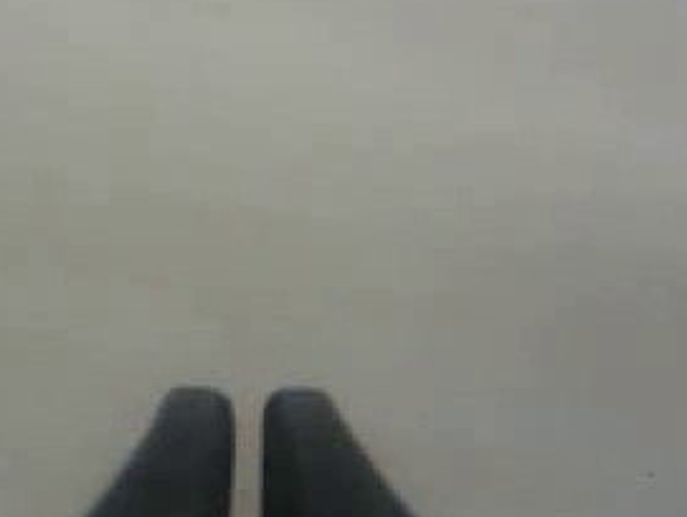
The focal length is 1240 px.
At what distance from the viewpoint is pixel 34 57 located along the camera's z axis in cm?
52.7

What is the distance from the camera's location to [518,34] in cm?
62.0

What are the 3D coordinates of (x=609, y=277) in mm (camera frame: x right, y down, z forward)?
(98, 7, 469)

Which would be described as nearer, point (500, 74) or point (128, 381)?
point (128, 381)

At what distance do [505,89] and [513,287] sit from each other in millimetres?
146

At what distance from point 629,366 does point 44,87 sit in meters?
0.257

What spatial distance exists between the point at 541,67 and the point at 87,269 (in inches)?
10.51

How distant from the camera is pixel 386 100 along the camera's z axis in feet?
1.795

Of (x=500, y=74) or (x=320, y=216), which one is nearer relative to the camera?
(x=320, y=216)

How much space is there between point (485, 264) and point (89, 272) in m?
0.144

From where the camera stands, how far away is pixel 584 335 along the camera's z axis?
440mm

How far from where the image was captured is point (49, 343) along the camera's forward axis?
0.391 m

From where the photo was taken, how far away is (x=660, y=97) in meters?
0.587

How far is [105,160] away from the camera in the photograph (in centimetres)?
47.5

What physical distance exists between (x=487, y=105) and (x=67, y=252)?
0.216 m

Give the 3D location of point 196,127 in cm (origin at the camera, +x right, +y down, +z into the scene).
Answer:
(-6.0, -5.3, 50.4)

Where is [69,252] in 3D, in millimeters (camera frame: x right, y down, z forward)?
(-95, -2, 428)

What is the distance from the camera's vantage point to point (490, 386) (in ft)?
1.347

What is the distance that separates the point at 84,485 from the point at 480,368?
0.138 m

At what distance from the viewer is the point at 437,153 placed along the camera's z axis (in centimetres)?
51.8
